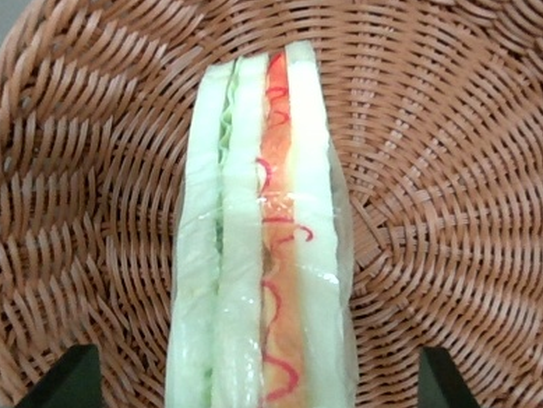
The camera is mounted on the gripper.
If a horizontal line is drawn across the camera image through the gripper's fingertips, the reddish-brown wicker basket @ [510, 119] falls above it.
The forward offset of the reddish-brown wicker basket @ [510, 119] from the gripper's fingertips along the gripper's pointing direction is 0.084 metres.
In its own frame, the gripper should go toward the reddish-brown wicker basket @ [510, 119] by 0.103 metres to the right and 0.067 metres up.
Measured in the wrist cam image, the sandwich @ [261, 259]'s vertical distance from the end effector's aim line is 0.031 metres up.
